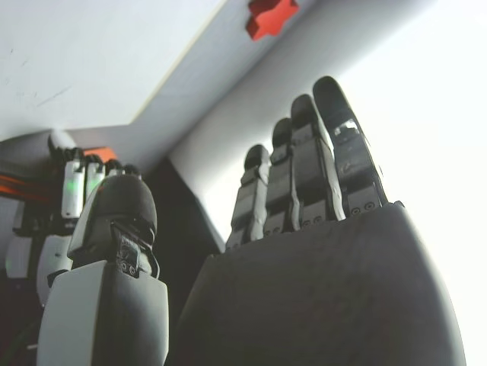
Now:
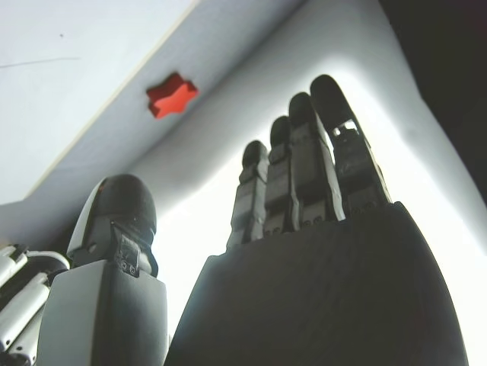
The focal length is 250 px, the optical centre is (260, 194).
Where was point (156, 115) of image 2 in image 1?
[253, 36]
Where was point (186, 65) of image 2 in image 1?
out of view
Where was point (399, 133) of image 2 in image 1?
out of view
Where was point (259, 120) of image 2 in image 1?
[358, 46]
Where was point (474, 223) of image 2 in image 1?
out of view
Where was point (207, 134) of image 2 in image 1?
[296, 65]
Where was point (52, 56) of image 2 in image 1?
out of view
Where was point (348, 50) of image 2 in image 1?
out of view
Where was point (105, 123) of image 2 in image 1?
[207, 42]
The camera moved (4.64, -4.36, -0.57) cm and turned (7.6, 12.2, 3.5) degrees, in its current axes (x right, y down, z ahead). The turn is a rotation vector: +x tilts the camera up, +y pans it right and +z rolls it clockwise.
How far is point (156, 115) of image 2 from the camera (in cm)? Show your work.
In image 1: (253, 36)
Lens distortion: small
Without the rotation = (253, 36) rotated by (-7.6, -12.2, -3.5) degrees = (193, 77)
Shift in y = 77 - 115 = -38 px
Pixels from centre = 77 - 194 = -117 px
Depth = (focal length * move down - pixels from centre * move ahead) / shift = (250 * (-4.36) - (-117) * (-0.57)) / (-38) = (-1090 - 66.69) / (-38) = -1156.69 / (-38) = 30.4 cm
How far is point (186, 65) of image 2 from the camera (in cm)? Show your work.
In image 1: out of view, so can't triangulate
Depth ~ 28.1 cm
